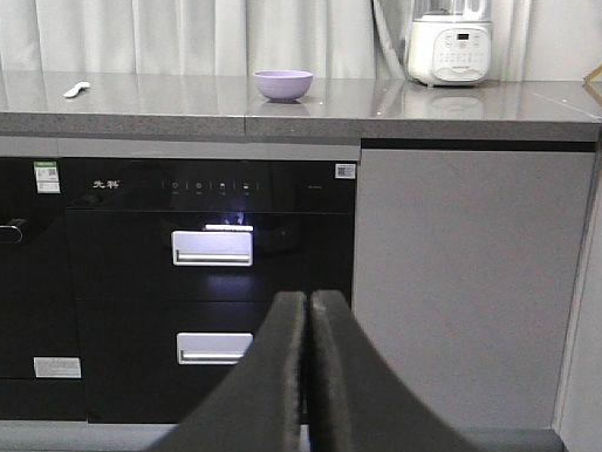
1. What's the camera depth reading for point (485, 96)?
About 1.398 m.
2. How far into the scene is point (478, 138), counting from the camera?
About 1.119 m.
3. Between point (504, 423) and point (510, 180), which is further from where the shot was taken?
Point (504, 423).
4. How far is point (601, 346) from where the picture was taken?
About 1.120 m.
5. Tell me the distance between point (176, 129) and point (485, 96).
About 0.751 m.
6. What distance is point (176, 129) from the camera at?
About 1.121 m.
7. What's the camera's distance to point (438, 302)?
About 1.272 m.
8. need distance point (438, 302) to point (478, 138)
About 0.370 m.
